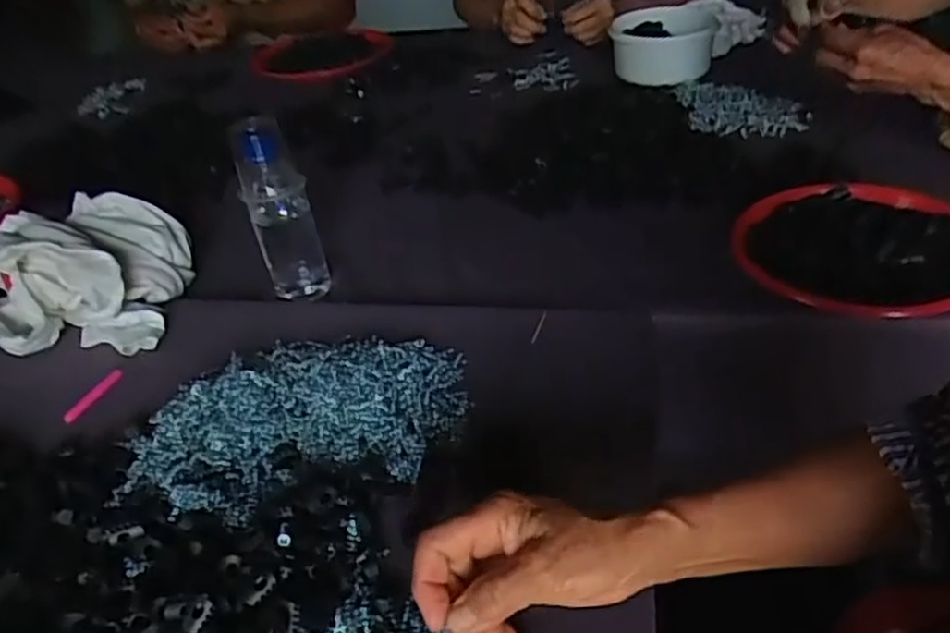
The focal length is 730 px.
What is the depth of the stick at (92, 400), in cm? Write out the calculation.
Endpoints: (64, 423), (122, 370)
Actual span ≈ 6.8 cm
Span in the image = √((122 − 64)² + (423 − 370)²) = 79 px
Depth = focal length × actual span / span in the image = 730 × 6.8 / 79 = 62.8 cm
